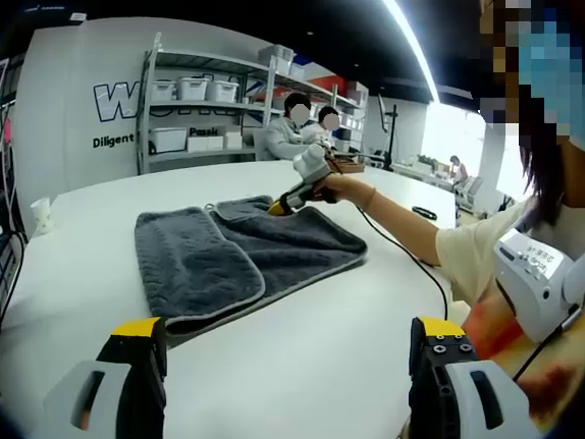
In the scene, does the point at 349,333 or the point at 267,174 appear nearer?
the point at 349,333

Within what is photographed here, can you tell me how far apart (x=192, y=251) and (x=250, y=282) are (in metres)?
0.123

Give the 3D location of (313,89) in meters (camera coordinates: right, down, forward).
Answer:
(0.368, -2.211, 3.168)

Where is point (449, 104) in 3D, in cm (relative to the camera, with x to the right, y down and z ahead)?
(428.1, -314.5, 403.9)

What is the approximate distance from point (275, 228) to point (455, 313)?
1.236ft

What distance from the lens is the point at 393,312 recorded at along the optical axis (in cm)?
27.0

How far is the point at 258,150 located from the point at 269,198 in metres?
1.311

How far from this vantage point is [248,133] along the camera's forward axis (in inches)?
117.34

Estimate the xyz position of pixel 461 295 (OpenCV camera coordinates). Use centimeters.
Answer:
(32.0, 14.0, 29.5)

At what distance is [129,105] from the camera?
1.699 metres

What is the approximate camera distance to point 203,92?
71.52 inches

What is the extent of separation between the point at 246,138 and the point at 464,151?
213.69 inches

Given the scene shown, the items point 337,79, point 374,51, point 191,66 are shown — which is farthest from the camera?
point 337,79

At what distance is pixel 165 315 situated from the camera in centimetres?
18.7

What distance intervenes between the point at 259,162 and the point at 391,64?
4.123 metres

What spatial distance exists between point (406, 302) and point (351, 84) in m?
5.855

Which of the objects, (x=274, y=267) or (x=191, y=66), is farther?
(x=191, y=66)

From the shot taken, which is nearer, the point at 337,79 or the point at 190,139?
the point at 190,139

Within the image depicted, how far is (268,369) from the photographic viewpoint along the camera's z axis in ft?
0.586

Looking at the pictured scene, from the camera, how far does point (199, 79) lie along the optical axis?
5.594 feet

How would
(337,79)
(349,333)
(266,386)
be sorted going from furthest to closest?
(337,79) > (349,333) > (266,386)

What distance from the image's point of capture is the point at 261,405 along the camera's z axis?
0.138 meters

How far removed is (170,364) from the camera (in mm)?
157
